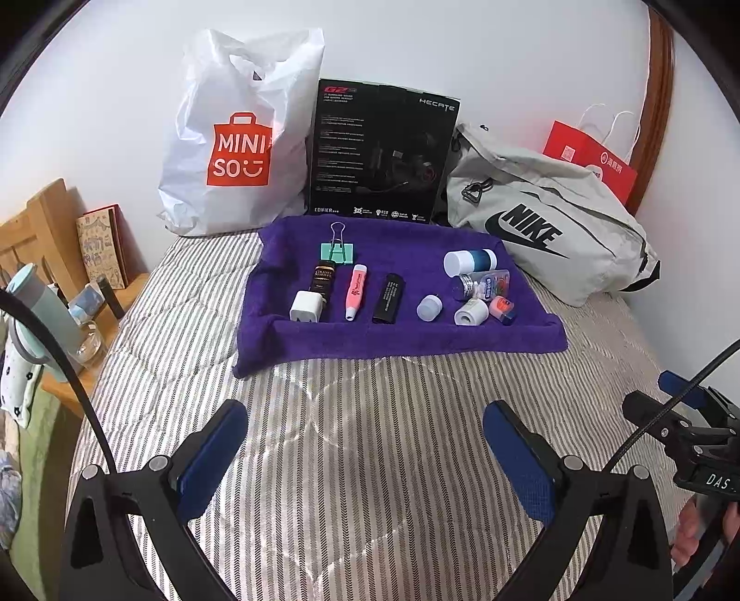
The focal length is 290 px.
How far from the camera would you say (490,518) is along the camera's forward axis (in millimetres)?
173

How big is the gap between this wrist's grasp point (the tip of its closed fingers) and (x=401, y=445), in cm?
11.5

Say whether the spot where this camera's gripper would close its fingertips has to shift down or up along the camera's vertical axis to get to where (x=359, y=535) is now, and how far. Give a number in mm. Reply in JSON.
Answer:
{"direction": "down", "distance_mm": 120}

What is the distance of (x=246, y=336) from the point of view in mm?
220

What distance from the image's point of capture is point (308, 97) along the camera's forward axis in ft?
0.954

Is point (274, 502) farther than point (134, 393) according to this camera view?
No

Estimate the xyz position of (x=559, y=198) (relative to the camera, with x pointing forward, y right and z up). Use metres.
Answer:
(0.344, 0.310, 0.196)

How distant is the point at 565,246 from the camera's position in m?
0.340

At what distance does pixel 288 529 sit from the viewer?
0.519 feet

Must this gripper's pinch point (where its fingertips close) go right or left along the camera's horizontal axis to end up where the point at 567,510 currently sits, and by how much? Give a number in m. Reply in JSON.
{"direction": "right", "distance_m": 0.051}

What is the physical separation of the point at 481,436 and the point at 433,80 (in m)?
0.528

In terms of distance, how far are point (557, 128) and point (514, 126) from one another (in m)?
0.102

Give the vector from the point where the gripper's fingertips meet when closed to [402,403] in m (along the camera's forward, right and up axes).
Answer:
(0.115, 0.034, -0.039)

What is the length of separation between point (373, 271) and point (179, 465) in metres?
0.323

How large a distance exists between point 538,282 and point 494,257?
0.118 m

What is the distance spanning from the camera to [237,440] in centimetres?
9.3

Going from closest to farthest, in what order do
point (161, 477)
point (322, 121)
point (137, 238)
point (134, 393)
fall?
point (161, 477), point (134, 393), point (322, 121), point (137, 238)

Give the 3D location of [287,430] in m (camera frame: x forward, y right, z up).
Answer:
(0.214, -0.064, -0.090)

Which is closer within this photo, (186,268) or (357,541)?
(357,541)

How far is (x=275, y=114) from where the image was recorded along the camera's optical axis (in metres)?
0.280

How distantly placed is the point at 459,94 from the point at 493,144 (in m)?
0.131

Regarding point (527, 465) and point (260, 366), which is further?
point (260, 366)

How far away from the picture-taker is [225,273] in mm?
337

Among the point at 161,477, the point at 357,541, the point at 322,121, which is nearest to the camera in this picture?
the point at 161,477

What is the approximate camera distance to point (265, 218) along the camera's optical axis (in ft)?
1.272

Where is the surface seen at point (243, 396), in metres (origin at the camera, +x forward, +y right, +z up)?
(0.229, -0.107, -0.067)

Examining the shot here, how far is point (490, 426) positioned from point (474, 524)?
0.468 feet
